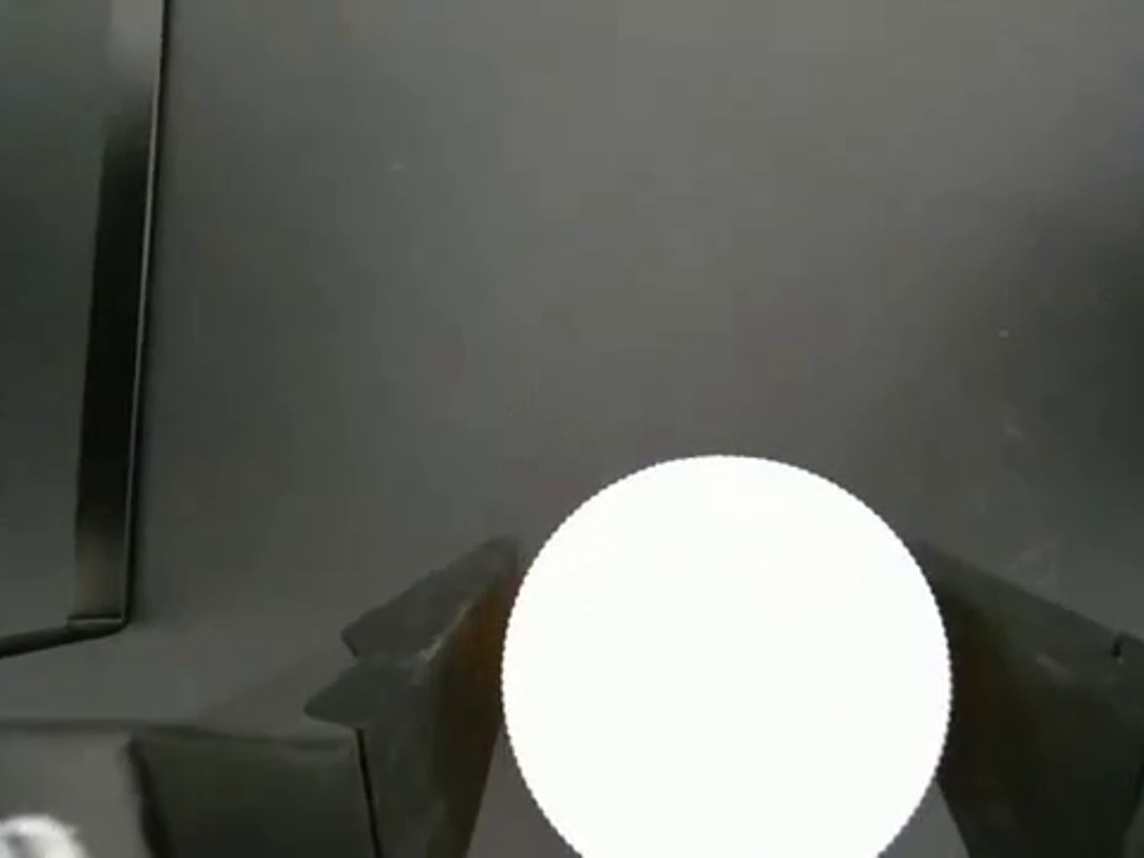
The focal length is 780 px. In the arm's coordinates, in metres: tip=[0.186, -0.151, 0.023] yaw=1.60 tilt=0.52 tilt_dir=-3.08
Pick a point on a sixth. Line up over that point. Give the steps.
Sixth: at (725, 656)
Spot straight below the gripper: (694, 565)
Offset right in the image ≈ 0.001 m
Offset up in the image ≈ -0.009 m
Image right, in the arm's axes = (cos(yaw), sin(yaw)) = (cos(1.60), sin(1.60)) = (-0.029, 1.000)
Image up, in the arm's axes = (-sin(yaw), cos(yaw)) = (-1.000, -0.029)
Move = offset right × image right + offset up × image up = 0.001 × (-0.029, 1.000) + (-0.009) × (-1.000, -0.029) = (0.009, 0.001) m
Target = tip + move = (0.186, -0.151) + (0.009, 0.001) = (0.195, -0.150) m
Length of the move = √(0.009² + 0.001²) = 0.009 m
Lined up before the move (within 0.02 m)? 0.009 < 0.02, so yes
